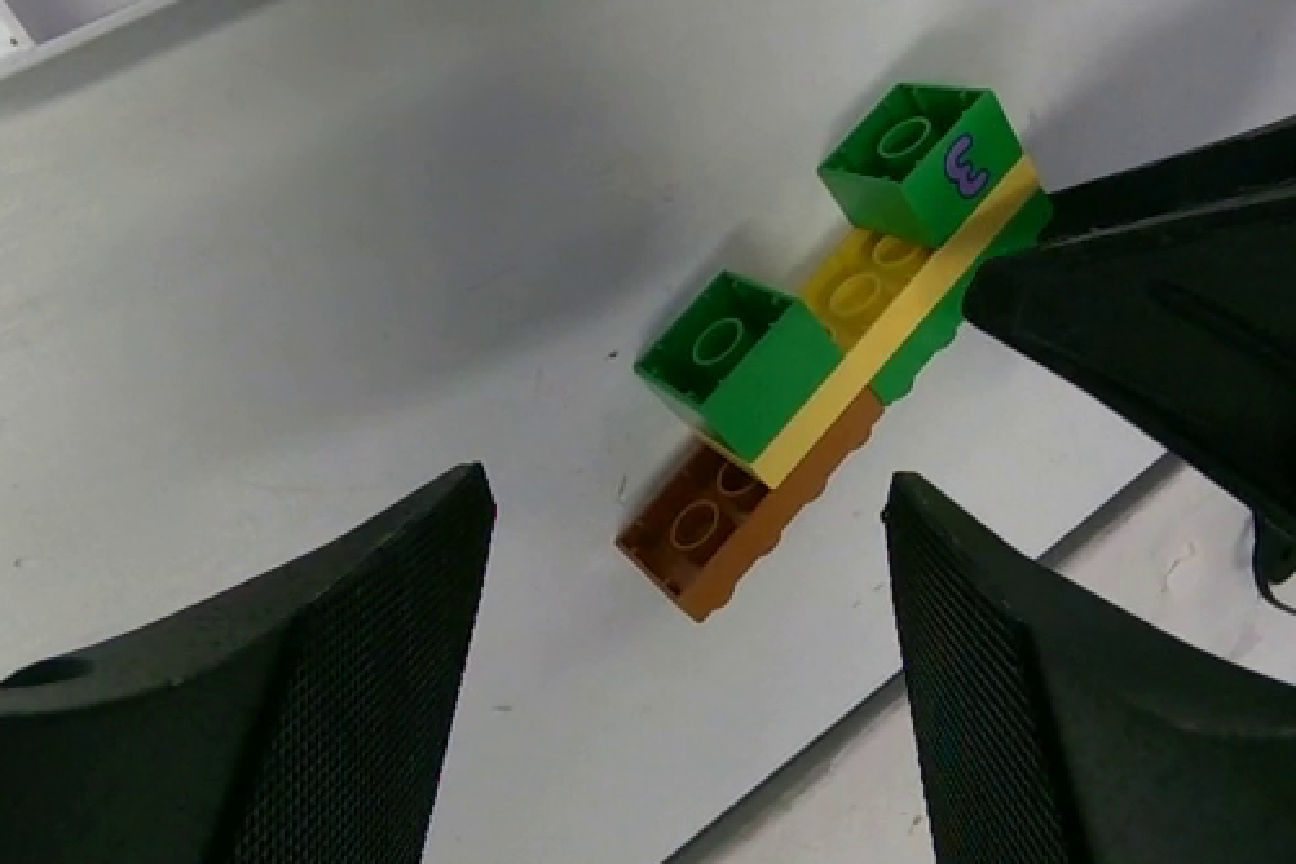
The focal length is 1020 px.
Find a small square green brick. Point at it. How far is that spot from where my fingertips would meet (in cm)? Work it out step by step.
Where the fingertips would meet: pixel (683, 486), depth ≈ 14.9 cm
Small square green brick: pixel (746, 353), depth ≈ 20.7 cm
Forward = object depth − fingertip depth = 20.7 − 14.9 = 5.8 cm
Right of the fingertips ≈ 1.1 cm
Down from the fingertips ≈ -2.0 cm
Straight-line distance = √(forward² + right² + down²) = √(5.8² + 1.1² + (-2.0)²) = 6.2 cm
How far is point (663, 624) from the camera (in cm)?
25.2
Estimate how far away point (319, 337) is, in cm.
19.0
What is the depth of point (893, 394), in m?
0.229
